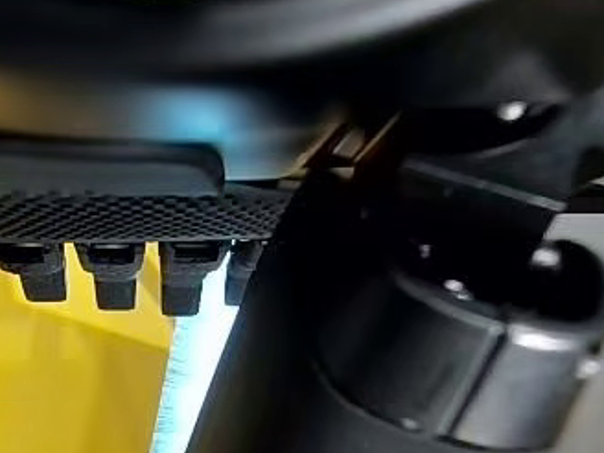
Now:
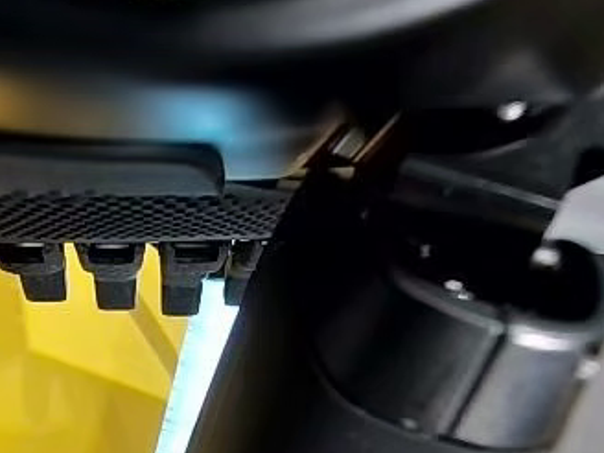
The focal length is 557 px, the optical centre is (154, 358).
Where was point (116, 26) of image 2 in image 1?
on the gripper
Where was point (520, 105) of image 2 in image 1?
on the gripper
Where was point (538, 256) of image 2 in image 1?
on the gripper
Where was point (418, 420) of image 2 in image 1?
on the gripper
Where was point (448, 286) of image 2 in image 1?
on the gripper
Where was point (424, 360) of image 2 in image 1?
on the gripper
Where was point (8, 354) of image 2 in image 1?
out of view
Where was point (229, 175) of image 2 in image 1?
on the gripper
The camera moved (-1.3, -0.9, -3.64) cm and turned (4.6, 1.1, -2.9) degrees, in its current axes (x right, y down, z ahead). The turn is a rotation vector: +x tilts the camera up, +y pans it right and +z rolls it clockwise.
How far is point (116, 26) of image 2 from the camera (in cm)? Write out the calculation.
Same point in image 1: it moves with the camera, so can't triangulate
Estimated depth ≈ 4.7 cm
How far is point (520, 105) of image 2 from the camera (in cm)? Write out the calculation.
Same point in image 1: it moves with the camera, so can't triangulate
Estimated depth ≈ 5.1 cm
